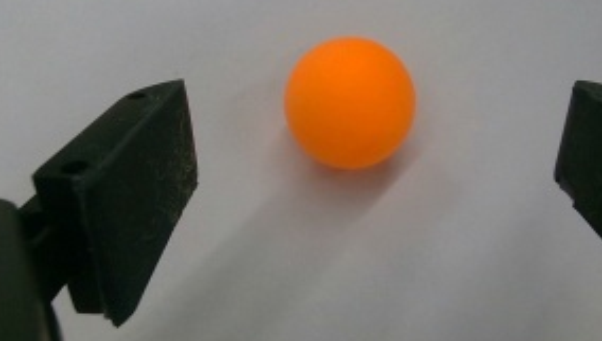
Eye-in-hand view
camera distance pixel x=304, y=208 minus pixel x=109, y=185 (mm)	72
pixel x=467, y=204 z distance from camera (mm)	147
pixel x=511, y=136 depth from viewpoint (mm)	159
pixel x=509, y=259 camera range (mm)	140
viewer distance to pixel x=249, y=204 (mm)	146
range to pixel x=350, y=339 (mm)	130
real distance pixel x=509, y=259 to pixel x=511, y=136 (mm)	45
